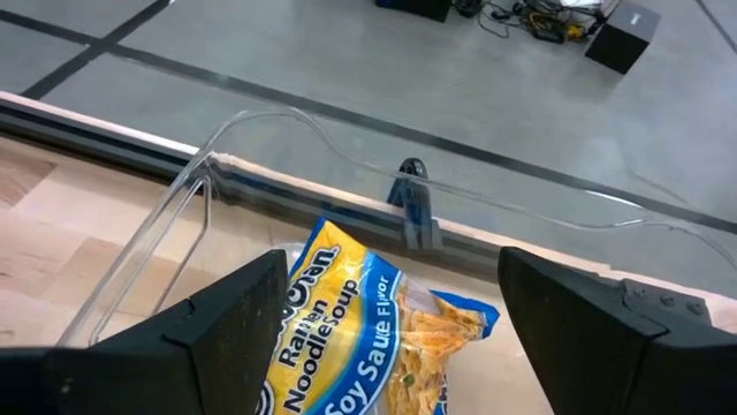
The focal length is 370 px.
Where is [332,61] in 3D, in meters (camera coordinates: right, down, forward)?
(-0.170, -0.727, 1.895)

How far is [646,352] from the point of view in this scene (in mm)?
62

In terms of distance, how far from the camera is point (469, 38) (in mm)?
2291

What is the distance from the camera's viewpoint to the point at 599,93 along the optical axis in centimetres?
217.6

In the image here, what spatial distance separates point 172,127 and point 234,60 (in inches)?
20.34

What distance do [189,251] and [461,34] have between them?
2.43 m

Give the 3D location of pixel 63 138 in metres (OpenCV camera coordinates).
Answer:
(-0.214, -0.047, 0.263)

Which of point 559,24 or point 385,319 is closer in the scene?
point 385,319

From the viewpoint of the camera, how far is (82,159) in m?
0.27

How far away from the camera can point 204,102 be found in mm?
1553

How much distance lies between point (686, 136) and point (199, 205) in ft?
8.65

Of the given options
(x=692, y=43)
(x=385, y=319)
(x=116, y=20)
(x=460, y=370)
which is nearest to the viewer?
(x=385, y=319)

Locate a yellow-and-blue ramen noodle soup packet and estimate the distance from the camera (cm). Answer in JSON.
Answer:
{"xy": [344, 334], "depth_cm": 17.6}

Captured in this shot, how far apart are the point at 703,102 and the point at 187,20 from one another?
9.980ft

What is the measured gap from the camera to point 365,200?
10.62 inches

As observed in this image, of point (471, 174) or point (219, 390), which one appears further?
point (471, 174)

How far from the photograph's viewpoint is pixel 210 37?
1834mm

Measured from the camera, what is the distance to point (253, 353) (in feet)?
0.26
